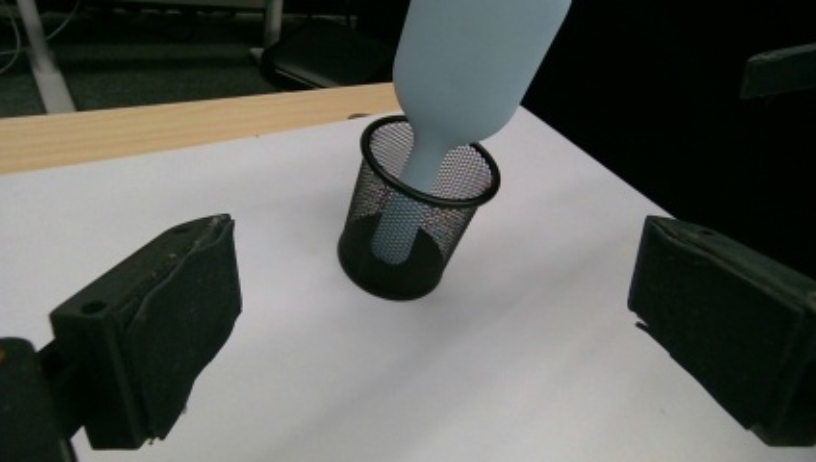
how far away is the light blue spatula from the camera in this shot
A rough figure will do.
210 millimetres.

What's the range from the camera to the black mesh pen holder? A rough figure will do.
261 millimetres.

